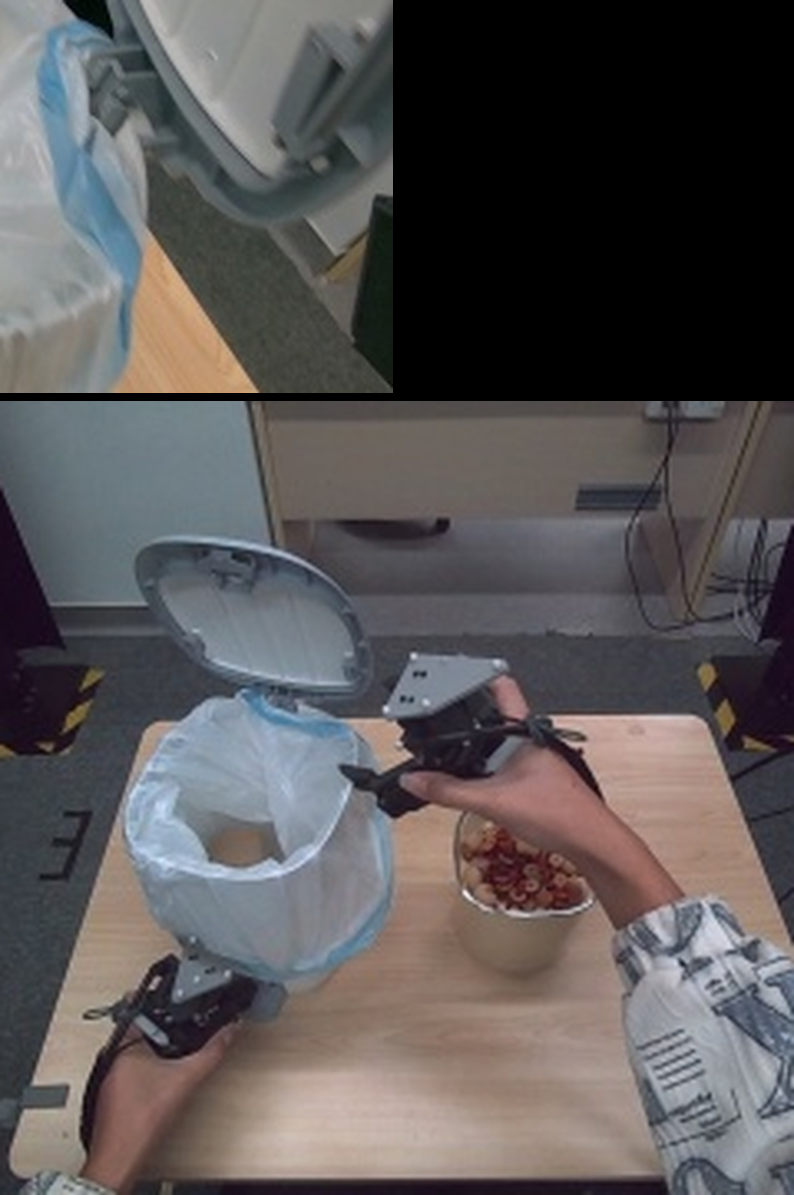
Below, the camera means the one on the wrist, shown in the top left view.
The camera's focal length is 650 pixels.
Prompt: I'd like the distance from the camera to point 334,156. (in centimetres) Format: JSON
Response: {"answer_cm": 14.0}

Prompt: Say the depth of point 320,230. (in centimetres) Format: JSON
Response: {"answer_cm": 168.1}

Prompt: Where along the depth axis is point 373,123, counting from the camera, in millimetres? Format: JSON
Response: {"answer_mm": 130}

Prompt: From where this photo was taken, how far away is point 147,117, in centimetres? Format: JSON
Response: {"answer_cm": 21.7}

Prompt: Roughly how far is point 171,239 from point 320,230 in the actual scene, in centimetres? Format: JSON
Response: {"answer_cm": 38.6}

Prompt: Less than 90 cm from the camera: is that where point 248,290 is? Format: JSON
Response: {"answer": false}

